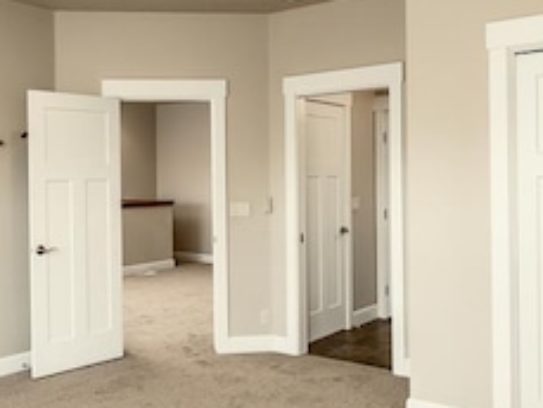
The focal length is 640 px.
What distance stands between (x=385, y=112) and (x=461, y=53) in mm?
2928

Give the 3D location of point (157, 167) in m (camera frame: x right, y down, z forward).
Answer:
(-2.08, -0.67, 11.30)

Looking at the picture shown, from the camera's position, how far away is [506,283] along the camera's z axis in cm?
346

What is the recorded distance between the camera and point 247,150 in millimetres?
5202

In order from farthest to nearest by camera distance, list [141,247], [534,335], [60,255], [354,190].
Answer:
[141,247] > [354,190] > [60,255] > [534,335]

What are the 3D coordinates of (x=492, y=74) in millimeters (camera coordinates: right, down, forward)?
(1132, -681, 3447)

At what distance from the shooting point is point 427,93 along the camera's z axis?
3654 mm

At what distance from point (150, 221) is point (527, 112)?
24.1 ft

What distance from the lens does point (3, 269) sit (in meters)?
4.54

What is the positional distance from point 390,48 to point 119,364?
10.1 feet

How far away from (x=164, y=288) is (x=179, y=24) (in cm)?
416

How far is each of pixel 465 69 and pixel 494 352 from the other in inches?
59.3

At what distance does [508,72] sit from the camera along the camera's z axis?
11.3ft

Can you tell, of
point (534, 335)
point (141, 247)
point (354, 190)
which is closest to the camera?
point (534, 335)

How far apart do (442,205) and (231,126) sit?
2.06 meters

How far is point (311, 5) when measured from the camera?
4985 mm

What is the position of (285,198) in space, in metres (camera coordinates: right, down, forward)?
(0.09, -0.06, 5.16)

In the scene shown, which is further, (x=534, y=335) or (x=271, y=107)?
(x=271, y=107)

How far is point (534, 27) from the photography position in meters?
3.31

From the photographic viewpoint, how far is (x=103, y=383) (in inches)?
172

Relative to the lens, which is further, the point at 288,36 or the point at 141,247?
the point at 141,247

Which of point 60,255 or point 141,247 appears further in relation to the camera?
point 141,247

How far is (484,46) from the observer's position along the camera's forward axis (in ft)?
11.4
